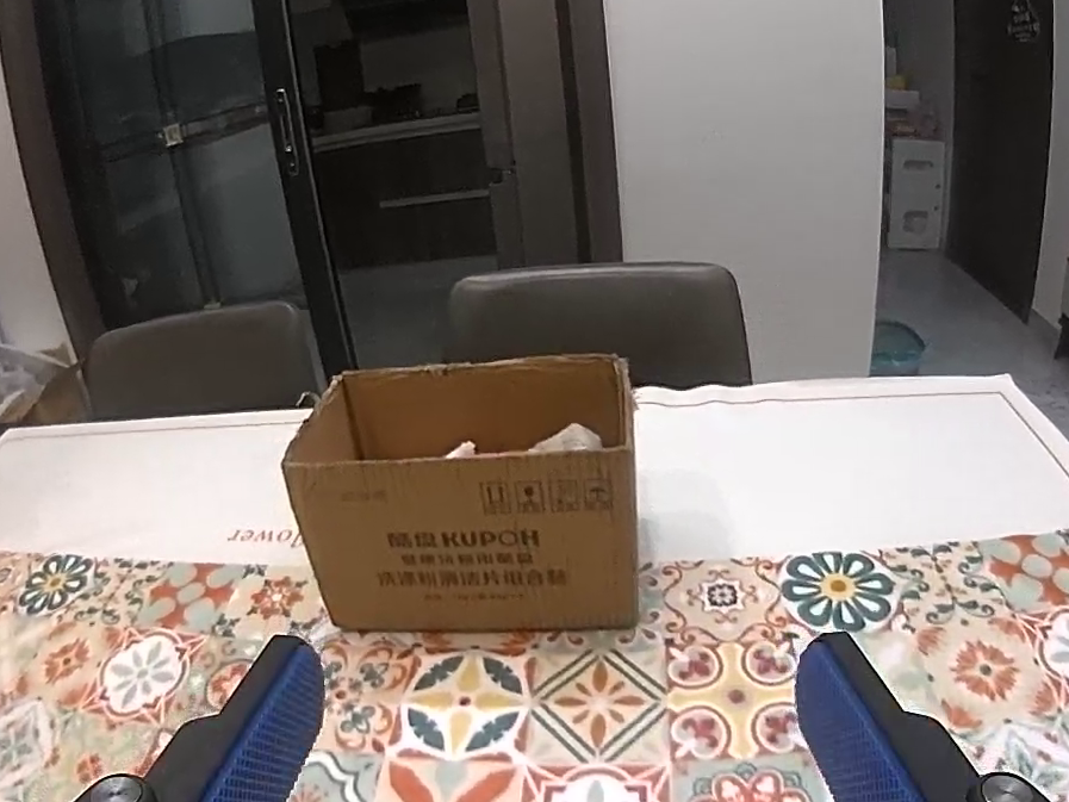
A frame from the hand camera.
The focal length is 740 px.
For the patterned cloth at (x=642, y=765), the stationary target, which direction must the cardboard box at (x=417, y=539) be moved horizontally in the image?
right
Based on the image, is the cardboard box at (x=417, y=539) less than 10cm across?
no
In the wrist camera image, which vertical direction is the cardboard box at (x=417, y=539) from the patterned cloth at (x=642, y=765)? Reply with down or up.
up
